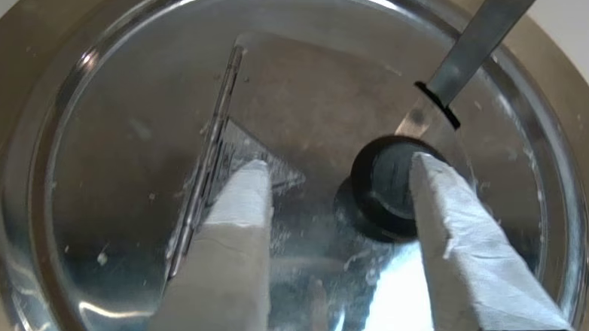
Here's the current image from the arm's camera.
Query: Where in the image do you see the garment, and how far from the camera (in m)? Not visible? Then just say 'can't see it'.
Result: can't see it
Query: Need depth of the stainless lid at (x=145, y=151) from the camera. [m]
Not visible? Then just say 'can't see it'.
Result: 0.205
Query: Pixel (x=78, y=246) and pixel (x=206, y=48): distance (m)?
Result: 0.106
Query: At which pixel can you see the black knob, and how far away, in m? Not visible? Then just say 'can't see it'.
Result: (x=383, y=185), 0.191 m
